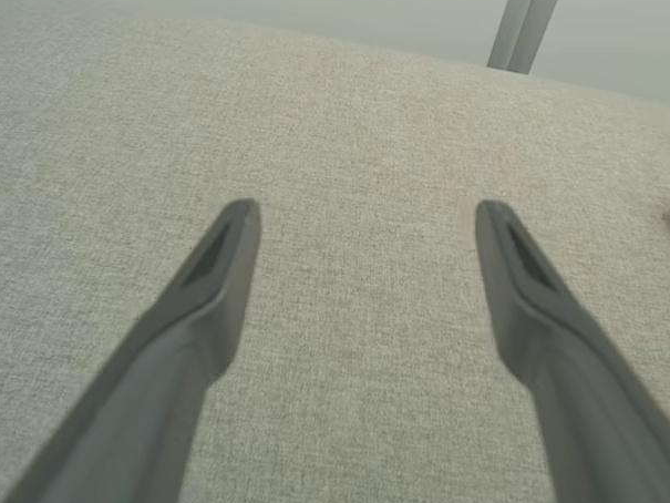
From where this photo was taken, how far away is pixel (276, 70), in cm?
35.5
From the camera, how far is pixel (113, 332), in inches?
7.8
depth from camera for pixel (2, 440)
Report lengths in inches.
6.7
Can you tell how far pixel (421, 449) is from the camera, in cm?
18.7
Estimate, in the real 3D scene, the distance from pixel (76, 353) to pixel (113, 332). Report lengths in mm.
13
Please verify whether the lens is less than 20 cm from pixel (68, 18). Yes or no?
No.
